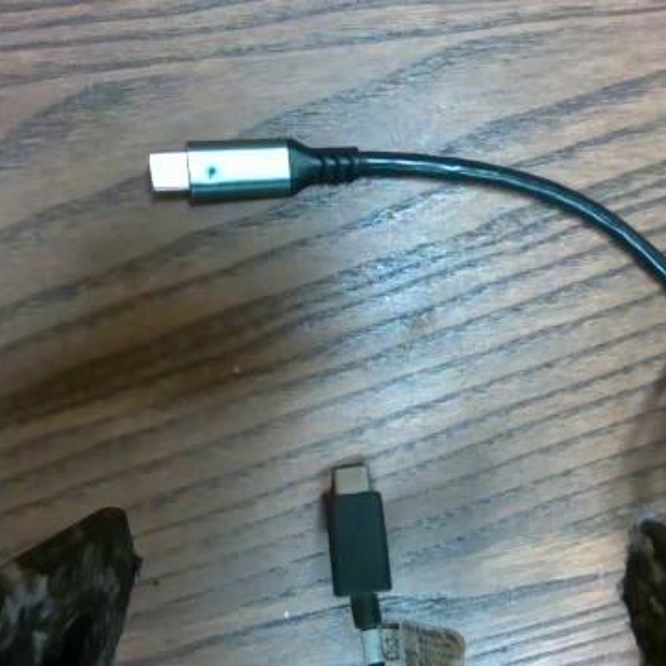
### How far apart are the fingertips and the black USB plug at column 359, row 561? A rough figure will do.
0.04 metres

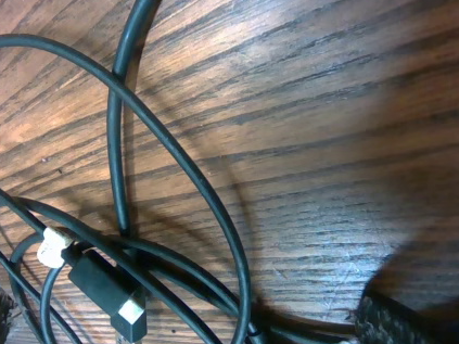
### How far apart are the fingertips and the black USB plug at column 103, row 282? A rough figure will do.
0.03 metres

